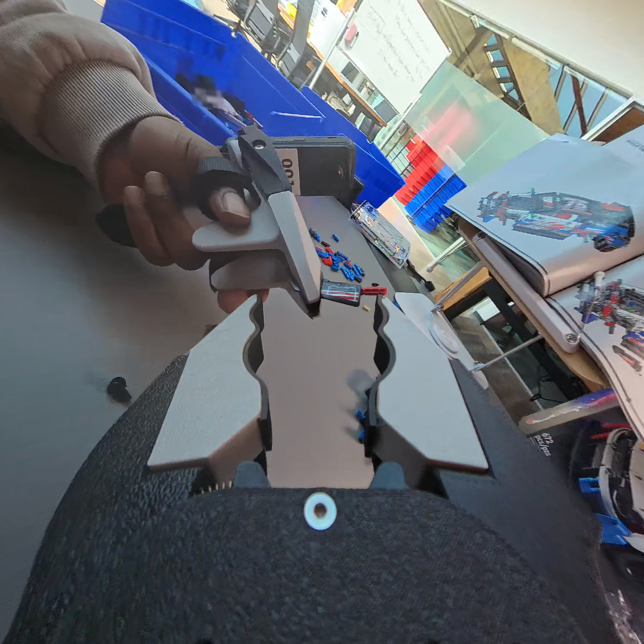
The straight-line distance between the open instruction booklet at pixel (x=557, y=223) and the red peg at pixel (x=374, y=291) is 15.3 inches.
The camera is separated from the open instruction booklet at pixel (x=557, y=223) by 14.6 inches.
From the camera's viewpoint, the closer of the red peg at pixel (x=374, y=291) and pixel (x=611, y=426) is the red peg at pixel (x=374, y=291).
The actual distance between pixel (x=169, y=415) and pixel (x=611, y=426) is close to 22.8 inches.
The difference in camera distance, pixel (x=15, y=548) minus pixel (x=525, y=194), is -12.0 inches.
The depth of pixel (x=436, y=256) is 174.9 inches.
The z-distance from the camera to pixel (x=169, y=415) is 2.8 inches.
